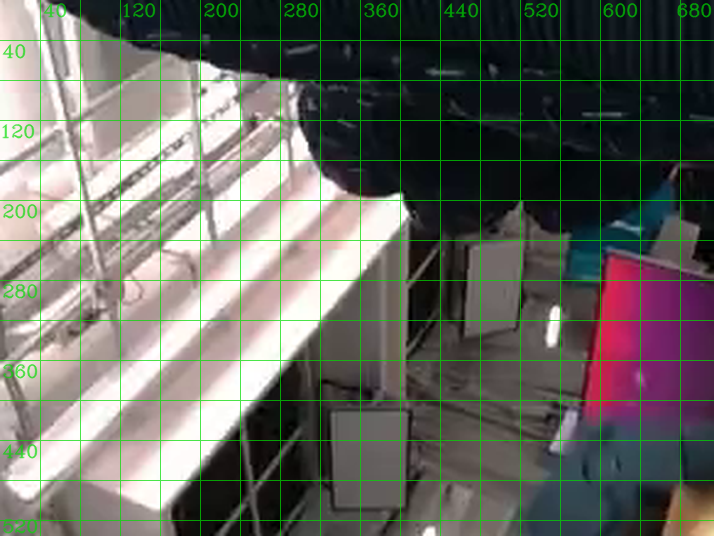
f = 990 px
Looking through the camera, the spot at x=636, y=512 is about 23.3 cm away.
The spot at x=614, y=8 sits 10.5 cm from the camera.
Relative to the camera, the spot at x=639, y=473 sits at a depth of 23.5 cm.
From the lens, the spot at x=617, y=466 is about 23.8 cm away.
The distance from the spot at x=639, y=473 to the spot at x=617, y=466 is 0.6 cm.
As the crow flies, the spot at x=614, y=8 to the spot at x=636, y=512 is 16.1 cm.
